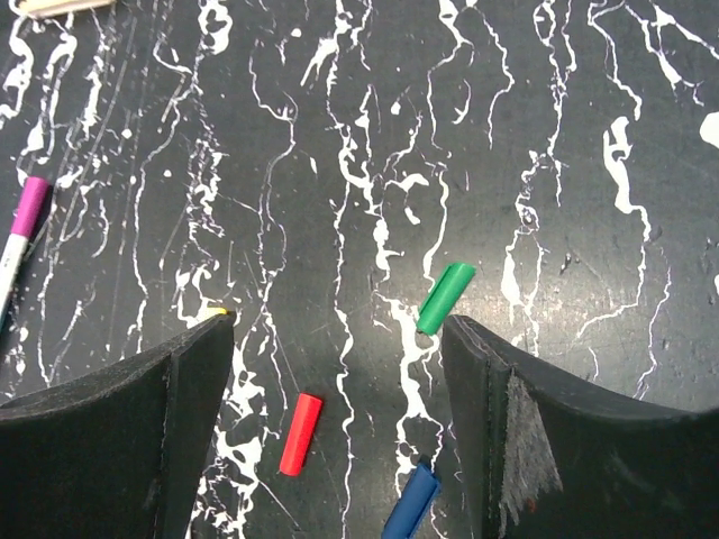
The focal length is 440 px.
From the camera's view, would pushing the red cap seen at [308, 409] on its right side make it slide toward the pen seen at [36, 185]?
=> Yes
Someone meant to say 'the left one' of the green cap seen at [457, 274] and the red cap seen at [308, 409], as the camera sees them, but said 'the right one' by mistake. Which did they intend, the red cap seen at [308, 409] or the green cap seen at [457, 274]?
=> The red cap
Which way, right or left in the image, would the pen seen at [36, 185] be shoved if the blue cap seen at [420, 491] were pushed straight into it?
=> Left
